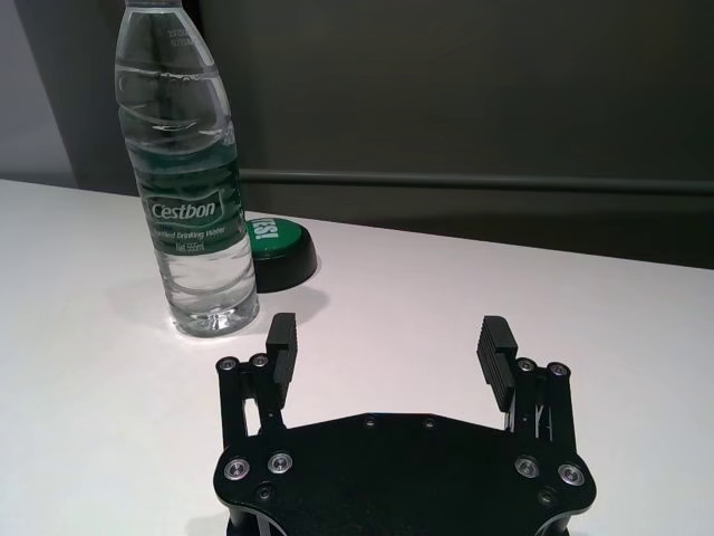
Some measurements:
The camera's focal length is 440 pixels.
Input: Guess how far the obstacle at x=187, y=180 is from the lens. (in inches)
Output: 9.8 inches.
Input: If you measured straight from point x=173, y=53 to point x=49, y=126 with a ruler, what would you get? (in inches)
Output: 18.1 inches.
Input: Does point x=537, y=22 lie beyond 10 inches of the camera? Return a boolean.
Output: True
